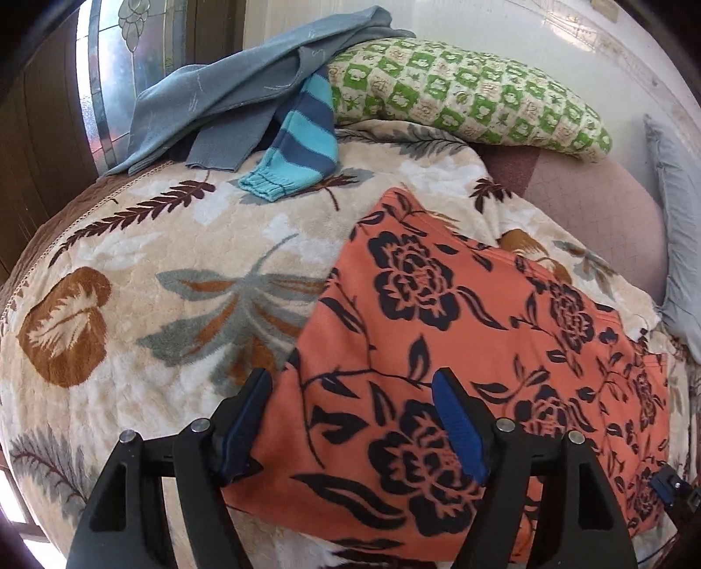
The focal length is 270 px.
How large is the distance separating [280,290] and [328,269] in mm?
43

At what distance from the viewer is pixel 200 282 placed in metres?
0.182

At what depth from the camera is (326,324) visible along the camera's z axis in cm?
13.5

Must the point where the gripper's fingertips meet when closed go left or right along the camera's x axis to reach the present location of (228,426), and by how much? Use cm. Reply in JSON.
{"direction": "left", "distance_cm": 3.8}

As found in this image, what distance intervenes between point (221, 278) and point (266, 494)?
0.154 m

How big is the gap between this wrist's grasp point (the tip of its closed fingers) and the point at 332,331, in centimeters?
2.2

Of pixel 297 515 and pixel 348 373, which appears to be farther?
pixel 348 373

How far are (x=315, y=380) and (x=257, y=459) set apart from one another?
44 millimetres

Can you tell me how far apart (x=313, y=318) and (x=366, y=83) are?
35.6 cm

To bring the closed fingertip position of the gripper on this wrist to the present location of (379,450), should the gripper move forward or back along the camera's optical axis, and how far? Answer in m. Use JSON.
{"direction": "back", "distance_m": 0.024}

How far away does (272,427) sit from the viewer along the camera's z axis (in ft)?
0.315

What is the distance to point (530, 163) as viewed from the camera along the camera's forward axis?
1.163 feet

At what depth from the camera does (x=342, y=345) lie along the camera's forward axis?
13.1cm

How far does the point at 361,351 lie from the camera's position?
5.34 inches

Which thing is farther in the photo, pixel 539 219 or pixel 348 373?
pixel 539 219

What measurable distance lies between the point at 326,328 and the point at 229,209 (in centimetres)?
18.6

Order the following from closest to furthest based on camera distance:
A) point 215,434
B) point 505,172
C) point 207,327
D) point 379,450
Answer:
point 215,434
point 379,450
point 207,327
point 505,172

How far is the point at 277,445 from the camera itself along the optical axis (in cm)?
9.2

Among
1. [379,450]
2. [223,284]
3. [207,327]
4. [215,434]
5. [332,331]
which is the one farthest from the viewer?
[223,284]

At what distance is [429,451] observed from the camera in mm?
112

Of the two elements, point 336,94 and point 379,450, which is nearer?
point 379,450

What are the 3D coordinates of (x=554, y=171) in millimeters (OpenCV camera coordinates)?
(370, -235, 338)

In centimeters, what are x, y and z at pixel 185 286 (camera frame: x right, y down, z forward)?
(-12.5, -1.1, 17.8)

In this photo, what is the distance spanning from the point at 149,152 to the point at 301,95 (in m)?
0.231

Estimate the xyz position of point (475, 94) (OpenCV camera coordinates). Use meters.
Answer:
(0.184, -0.302, 0.273)

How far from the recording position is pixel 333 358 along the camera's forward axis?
12.6 centimetres

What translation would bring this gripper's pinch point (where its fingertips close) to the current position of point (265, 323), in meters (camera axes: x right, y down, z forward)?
(-0.055, -0.020, 0.040)
